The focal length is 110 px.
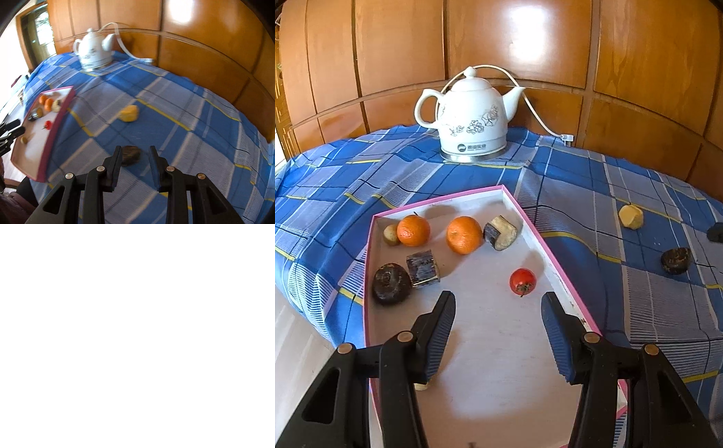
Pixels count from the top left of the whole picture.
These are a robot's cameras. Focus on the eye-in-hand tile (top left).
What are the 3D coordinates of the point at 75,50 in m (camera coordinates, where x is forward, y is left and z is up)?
(0.383, 0.304, 0.354)

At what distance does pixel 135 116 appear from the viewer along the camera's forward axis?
0.802 ft

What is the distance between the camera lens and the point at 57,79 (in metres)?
0.376

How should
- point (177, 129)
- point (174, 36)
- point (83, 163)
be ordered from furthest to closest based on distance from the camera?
point (174, 36)
point (177, 129)
point (83, 163)

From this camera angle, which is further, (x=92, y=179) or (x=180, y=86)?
(x=180, y=86)

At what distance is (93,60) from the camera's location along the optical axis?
363 mm

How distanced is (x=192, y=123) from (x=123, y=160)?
0.197 meters

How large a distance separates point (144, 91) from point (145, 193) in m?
0.270

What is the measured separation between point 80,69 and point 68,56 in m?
0.435

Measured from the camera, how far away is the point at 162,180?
0.070 meters

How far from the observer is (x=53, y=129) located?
20.3 cm

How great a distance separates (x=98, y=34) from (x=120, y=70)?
198 mm

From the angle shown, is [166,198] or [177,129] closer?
[166,198]

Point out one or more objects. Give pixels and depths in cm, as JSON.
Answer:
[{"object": "dark brown fruit", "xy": [131, 155], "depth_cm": 16.7}, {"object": "tray", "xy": [57, 117], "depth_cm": 21.9}]

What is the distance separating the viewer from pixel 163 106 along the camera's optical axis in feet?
0.915

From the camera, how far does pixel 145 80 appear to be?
0.347 meters

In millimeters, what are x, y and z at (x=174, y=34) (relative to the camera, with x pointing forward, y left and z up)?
(280, -150, 325)

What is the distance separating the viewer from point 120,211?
134mm
